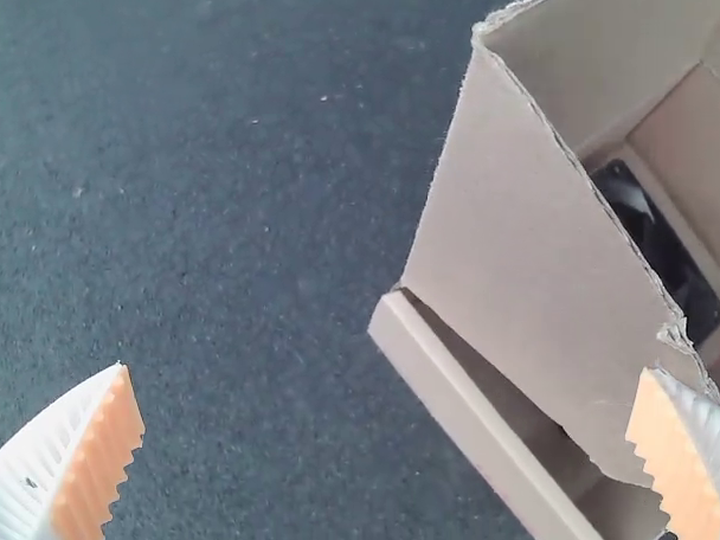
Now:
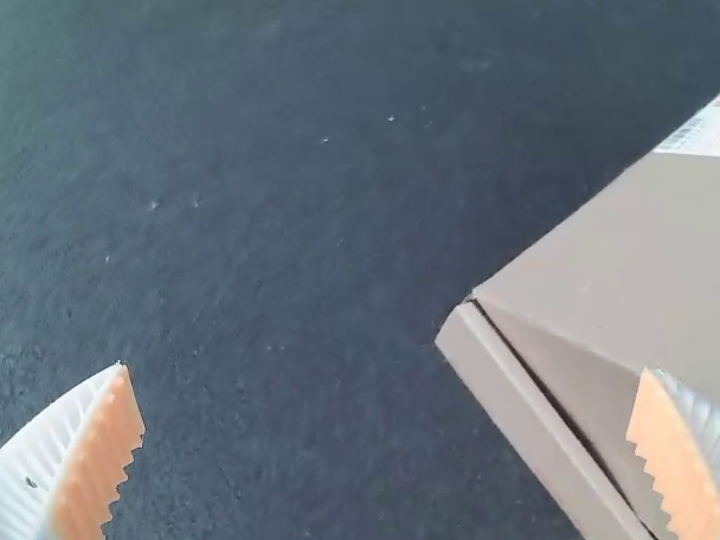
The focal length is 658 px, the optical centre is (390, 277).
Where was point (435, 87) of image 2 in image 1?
[369, 66]
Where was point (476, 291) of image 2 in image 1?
[404, 279]
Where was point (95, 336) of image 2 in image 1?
[21, 328]
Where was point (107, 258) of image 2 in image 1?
[33, 248]
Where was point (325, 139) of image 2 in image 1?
[254, 120]
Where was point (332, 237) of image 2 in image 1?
[259, 222]
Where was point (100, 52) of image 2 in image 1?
[34, 36]
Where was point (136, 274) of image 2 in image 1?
[62, 263]
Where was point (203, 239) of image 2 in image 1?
[128, 226]
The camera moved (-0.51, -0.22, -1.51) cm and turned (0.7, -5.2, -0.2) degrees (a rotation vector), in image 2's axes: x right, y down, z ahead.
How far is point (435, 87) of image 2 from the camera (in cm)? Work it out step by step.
Same point in image 1: (369, 66)
Lens distortion: too large to triangulate
Depth ≈ 33.7 cm
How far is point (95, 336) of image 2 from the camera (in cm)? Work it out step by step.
Same point in image 1: (21, 328)
Lens distortion: too large to triangulate
Depth ≈ 29.7 cm
